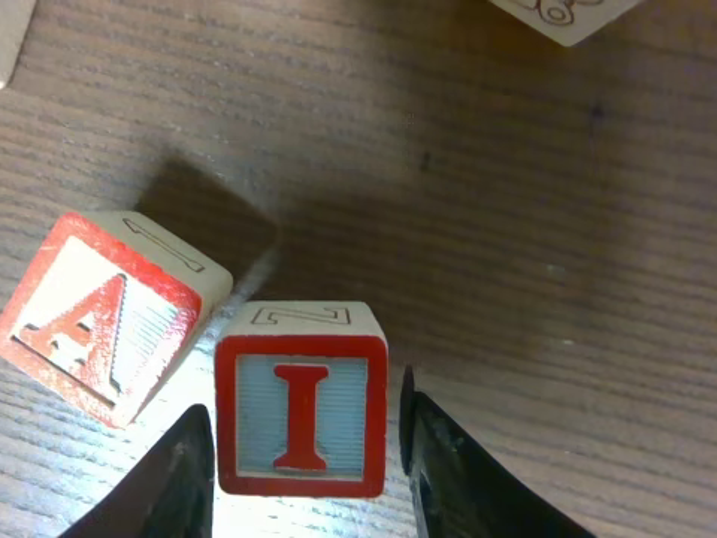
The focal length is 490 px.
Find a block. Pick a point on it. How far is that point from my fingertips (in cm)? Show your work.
Where the fingertips would meet: pixel (296, 445), depth ≈ 9.5 cm
Block: pixel (303, 348), depth ≈ 8.4 cm
Ahead = object depth − fingertip depth = 8.4 − 9.5 = -1.1 cm
Right of the fingertips ≈ 0.1 cm
Down from the fingertips ≈ -2.1 cm
Distance = √(ahead² + right² + down²) = √((-1.1)² + 0.1² + (-2.1)²) = 2.4 cm
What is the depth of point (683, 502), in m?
0.12
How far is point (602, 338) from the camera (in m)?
0.11
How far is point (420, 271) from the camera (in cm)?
11.2
